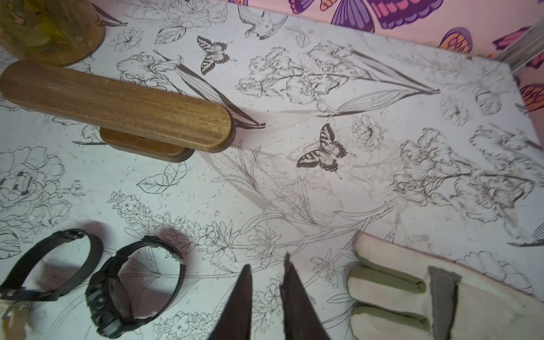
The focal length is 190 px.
How far is the surface at (184, 305) from me, looking through this camera? No need to be exact. around 207 millimeters
How far is the surface at (273, 304) from me, looking through this camera? No need to be exact. around 212 millimeters
How far is the pale glove @ (411, 294) from me, looking through this camera? No need to be exact. around 211 millimeters
How far is the surface at (142, 121) from me, looking through this camera? No need to be exact. around 195 millimeters
How far is the surface at (186, 139) from me, looking through this camera? No need to be exact. around 194 millimeters
How far is the surface at (281, 28) from me, looking through this camera? No need to be exact. around 396 millimeters
Estimate the distance that separates the pale glove @ (411, 294) and the surface at (330, 232). No need to be exact. around 100 millimeters
How far does the surface at (142, 121) sit from the surface at (186, 139)? No need to be exact. around 48 millimeters
